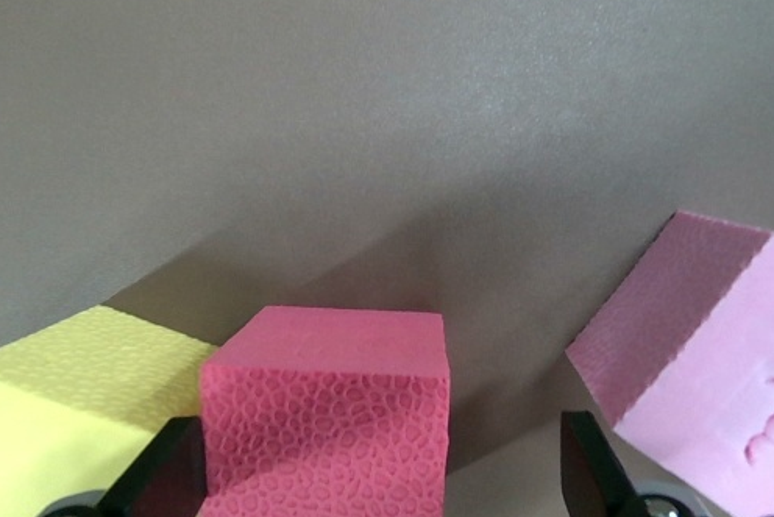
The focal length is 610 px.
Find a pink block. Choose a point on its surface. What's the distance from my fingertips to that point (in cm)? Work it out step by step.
Where the fingertips would meet: at (383, 424), depth ≈ 16.4 cm
Pink block: at (323, 400), depth ≈ 13.9 cm
Forward = object depth − fingertip depth = 13.9 − 16.4 = -2.5 cm
Right of the fingertips ≈ -1.2 cm
Down from the fingertips ≈ -1.4 cm
Straight-line distance = √(forward² + right² + down²) = √((-2.5)² + (-1.2)² + (-1.4)²) = 3.1 cm
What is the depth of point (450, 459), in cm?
20.4
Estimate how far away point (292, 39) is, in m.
0.195
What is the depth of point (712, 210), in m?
0.195
